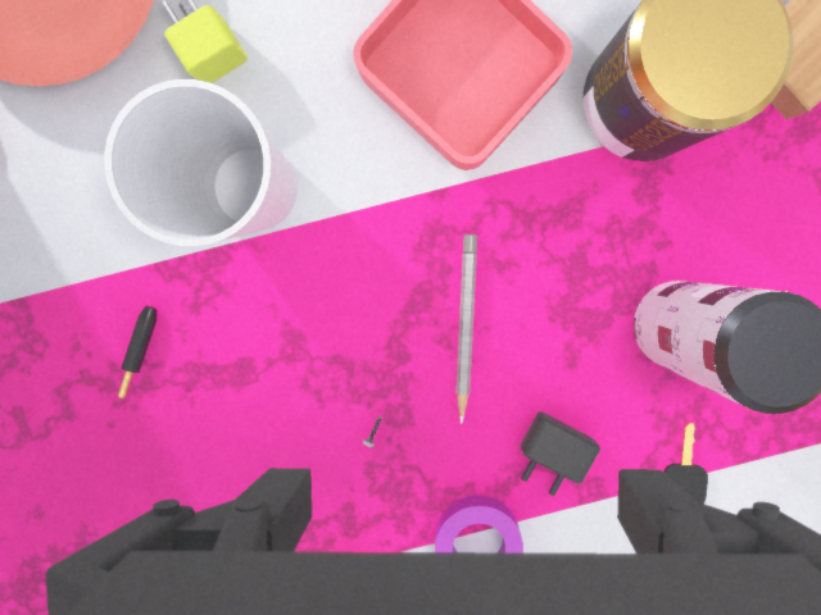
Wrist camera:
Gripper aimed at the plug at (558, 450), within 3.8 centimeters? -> nope
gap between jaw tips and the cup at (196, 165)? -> approximately 29.5 centimeters
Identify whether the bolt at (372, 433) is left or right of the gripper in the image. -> left
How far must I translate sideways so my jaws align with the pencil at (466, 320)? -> right: 0.1 centimeters
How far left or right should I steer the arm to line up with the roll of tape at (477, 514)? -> right: 0.8 centimeters
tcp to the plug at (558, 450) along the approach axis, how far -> approximately 24.4 centimeters
